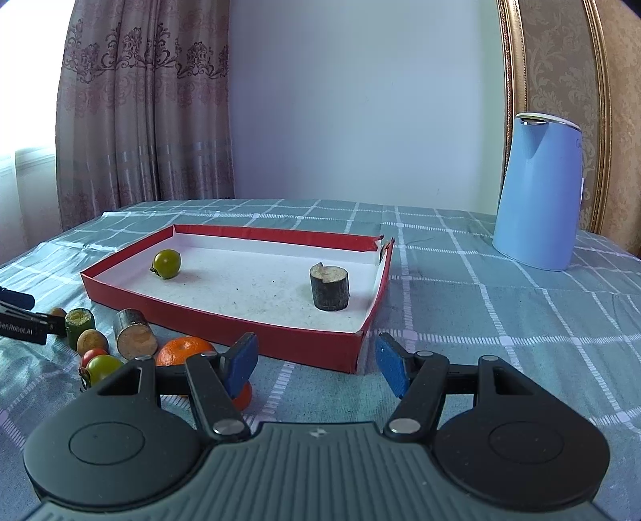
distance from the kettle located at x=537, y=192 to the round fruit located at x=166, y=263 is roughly 0.513 m
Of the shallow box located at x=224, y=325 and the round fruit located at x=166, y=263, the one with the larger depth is the round fruit.
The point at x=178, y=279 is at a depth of 0.332 m.
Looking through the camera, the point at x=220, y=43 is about 1.140 m away.
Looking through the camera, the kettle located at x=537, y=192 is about 0.345 m away.
